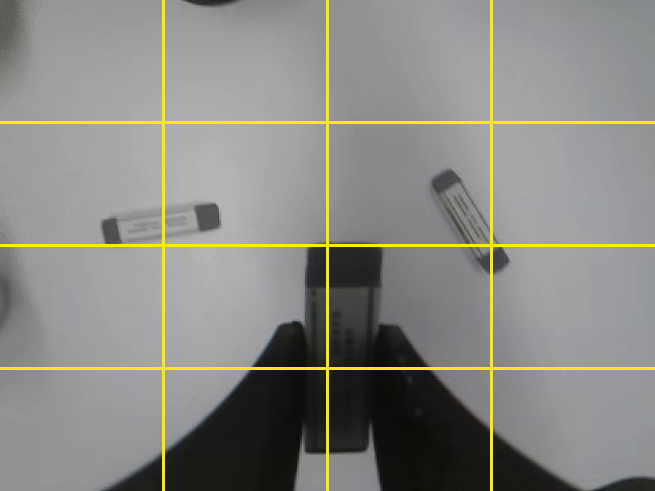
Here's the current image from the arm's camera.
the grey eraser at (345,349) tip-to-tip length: 5.1 centimetres
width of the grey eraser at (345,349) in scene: 1.5 centimetres
